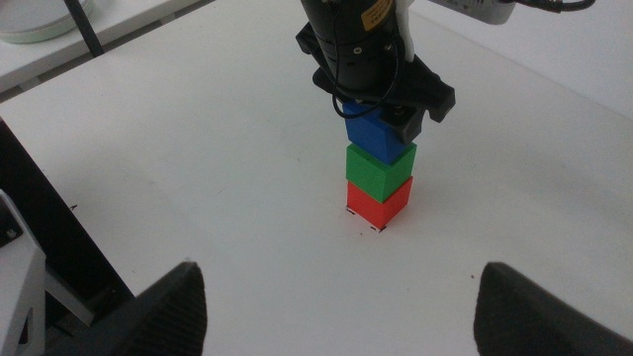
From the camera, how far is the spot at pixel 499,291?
approximately 10.4 centimetres
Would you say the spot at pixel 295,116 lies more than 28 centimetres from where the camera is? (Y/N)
Y
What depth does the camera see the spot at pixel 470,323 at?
approximately 42.8 centimetres
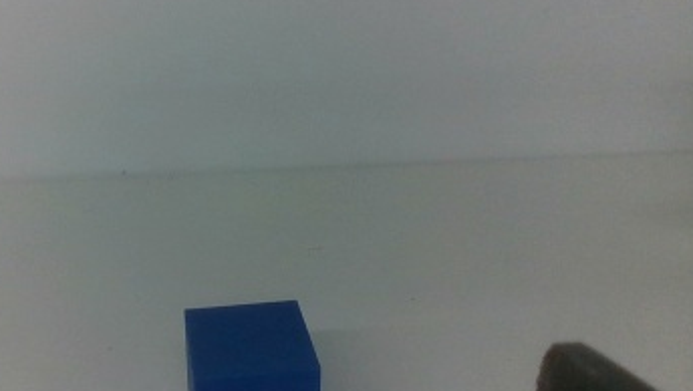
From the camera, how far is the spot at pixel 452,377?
approximately 43.8 centimetres
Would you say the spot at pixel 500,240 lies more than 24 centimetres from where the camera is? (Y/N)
Y
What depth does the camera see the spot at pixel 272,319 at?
approximately 38.3 centimetres
